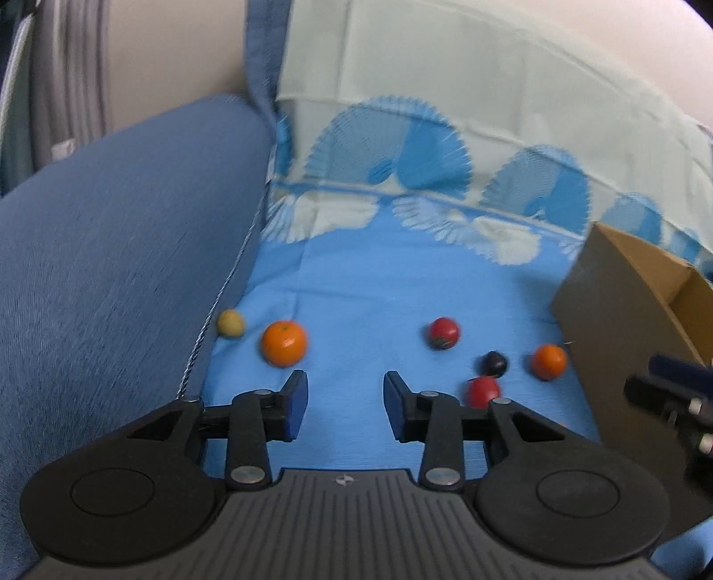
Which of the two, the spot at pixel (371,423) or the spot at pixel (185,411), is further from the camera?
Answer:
The spot at pixel (371,423).
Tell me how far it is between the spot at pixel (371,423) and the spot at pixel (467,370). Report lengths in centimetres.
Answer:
11.6 centimeters.
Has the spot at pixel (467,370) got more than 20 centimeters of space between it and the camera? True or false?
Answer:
True.
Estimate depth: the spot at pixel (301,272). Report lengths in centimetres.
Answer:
36.7 centimeters.
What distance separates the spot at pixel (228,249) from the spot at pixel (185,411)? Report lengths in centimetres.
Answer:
23.8 centimeters.
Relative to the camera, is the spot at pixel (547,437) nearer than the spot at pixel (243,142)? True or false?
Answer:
True.
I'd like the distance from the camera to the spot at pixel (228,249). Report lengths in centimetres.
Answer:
29.8 centimeters.
